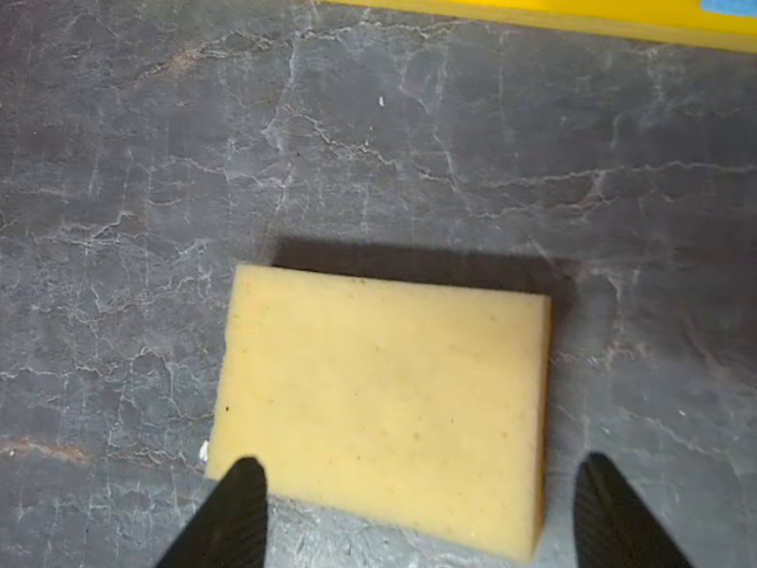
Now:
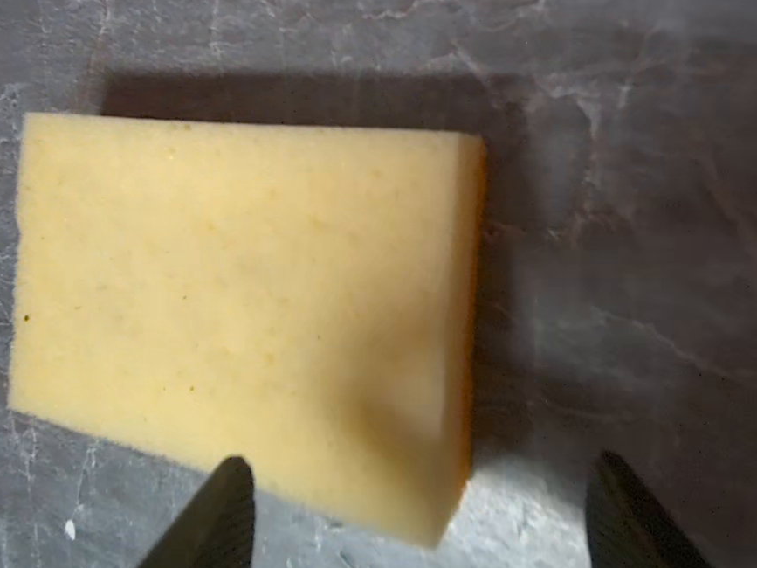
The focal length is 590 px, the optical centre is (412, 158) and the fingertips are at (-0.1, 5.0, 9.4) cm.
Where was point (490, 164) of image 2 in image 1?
[554, 314]
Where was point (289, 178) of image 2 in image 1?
[434, 318]
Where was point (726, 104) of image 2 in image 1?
[696, 285]
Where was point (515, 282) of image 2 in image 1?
[570, 391]
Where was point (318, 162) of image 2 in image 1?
[453, 308]
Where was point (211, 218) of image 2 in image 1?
[377, 341]
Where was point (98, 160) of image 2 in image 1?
[294, 299]
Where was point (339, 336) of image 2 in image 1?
[466, 421]
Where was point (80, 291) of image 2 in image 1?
[274, 389]
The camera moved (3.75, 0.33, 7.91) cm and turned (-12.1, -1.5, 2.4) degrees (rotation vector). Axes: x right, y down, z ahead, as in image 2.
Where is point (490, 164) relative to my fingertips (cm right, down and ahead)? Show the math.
Same point in image 1: (554, 314)
Lens distortion: small
Without the rotation = (554, 314) rotated by (12.1, 1.5, -2.4) degrees = (569, 180)
Shift in x = 569 - 490 = 79 px
Pixels from centre = 569 - 412 = 157 px
Depth = (focal length * move right - pixels from centre * move ahead) / shift = (590 * 3.75 - 157 * 7.91) / 79 = (2212.5 - 1241.87) / 79 = 970.63 / 79 = 12.3 cm
Right of the camera = (x - centre x) * depth / focal length = (490 - 412) * 12.3 / 590 = 1.6 cm
Down from the camera = (y - centre y) * depth / focal length = (164 - 158) * 12.3 / 590 = 0.1 cm
Offset = (right, down, depth) - fingertips = (1.6, 0.1, 12.3) - (-0.1, 5.0, 9.4) = (1.7, -4.9, 2.9) cm
Between the fingers? no
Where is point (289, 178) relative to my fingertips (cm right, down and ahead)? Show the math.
Same point in image 1: (434, 318)
Lens distortion: small
Without the rotation = (434, 318) rotated by (12.1, 1.5, -2.4) degrees = (452, 188)
Shift in x = 452 - 289 = 163 px
Pixels from centre = 452 - 412 = 40 px
Depth = (focal length * move right - pixels from centre * move ahead) / shift = (590 * 3.75 - 40 * 7.91) / 163 = (2212.5 - 316.4) / 163 = 1896.1 / 163 = 11.6 cm
Right of the camera = (x - centre x) * depth / focal length = (289 - 412) * 11.6 / 590 = -2.4 cm
Down from the camera = (y - centre y) * depth / focal length = (178 - 158) * 11.6 / 590 = 0.4 cm
Offset = (right, down, depth) - fingertips = (-2.4, 0.4, 11.6) - (-0.1, 5.0, 9.4) = (-2.3, -4.6, 2.2) cm
Between the fingers? no
